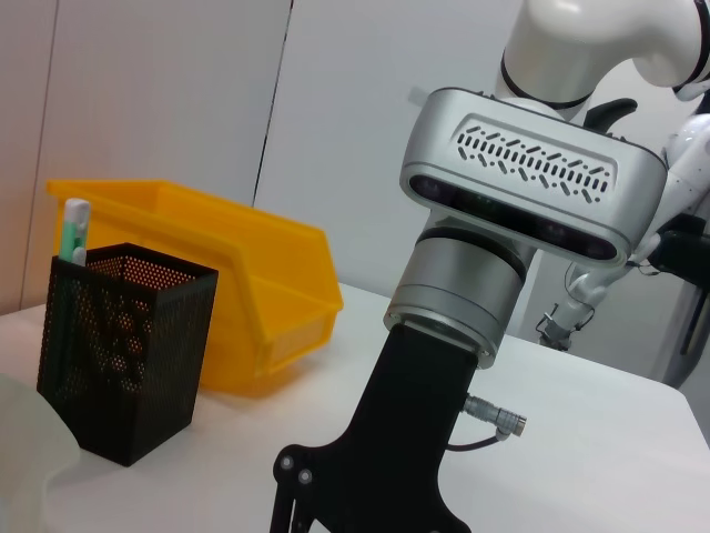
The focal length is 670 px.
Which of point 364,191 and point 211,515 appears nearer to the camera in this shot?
point 211,515

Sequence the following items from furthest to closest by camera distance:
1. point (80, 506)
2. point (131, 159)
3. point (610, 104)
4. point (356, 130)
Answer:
point (610, 104), point (356, 130), point (131, 159), point (80, 506)

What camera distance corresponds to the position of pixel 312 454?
0.892 ft

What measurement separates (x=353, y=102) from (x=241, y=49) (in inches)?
6.32

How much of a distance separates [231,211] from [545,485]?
34.9 centimetres

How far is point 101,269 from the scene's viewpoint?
1.421 ft

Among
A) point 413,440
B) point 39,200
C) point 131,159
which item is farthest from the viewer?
point 131,159

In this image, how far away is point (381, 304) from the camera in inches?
33.16

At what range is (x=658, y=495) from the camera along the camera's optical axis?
0.516 m

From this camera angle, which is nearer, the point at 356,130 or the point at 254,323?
the point at 254,323

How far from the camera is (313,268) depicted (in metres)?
0.592

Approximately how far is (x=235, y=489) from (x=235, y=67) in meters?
0.550

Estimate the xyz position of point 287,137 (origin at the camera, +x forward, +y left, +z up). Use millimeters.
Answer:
(913, 81, 178)

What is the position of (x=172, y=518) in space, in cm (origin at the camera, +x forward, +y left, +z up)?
(36.2, 9.3, -13.2)

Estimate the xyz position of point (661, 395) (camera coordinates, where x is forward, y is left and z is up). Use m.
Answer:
(0.744, -0.341, -0.138)

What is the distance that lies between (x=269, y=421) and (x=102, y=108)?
331mm

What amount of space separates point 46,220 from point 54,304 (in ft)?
0.762

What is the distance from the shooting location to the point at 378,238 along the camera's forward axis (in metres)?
0.901

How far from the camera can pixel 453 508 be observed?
0.434 m

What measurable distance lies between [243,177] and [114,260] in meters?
0.472

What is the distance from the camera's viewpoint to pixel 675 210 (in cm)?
178.7

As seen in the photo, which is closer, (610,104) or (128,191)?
(128,191)

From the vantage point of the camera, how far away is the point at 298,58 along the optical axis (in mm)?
891
